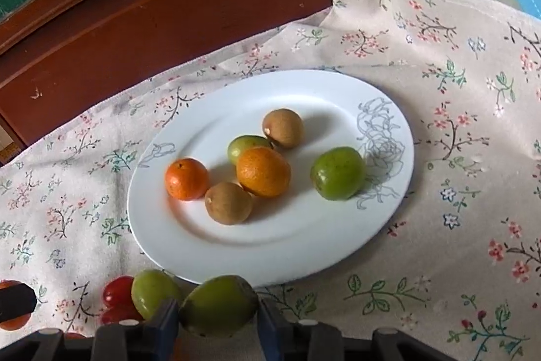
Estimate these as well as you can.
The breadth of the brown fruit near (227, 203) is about 0.028 m.
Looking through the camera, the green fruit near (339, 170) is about 0.189 m away.
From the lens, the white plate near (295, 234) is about 0.202 m away.
